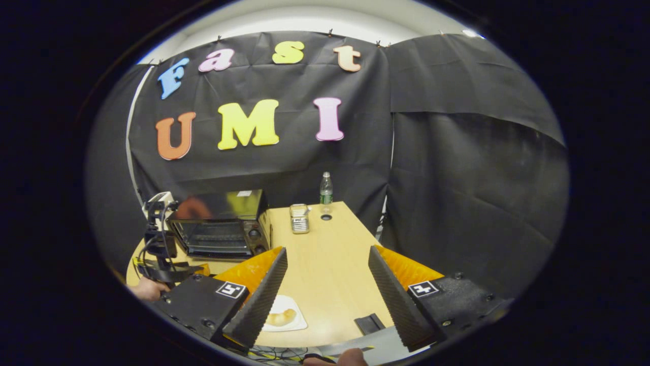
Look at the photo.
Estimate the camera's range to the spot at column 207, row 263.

about 39.8 centimeters

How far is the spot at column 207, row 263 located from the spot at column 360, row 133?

about 112.1 centimeters

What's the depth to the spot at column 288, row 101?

about 81.4 centimeters

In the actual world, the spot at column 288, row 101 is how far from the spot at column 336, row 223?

about 79.8 centimeters

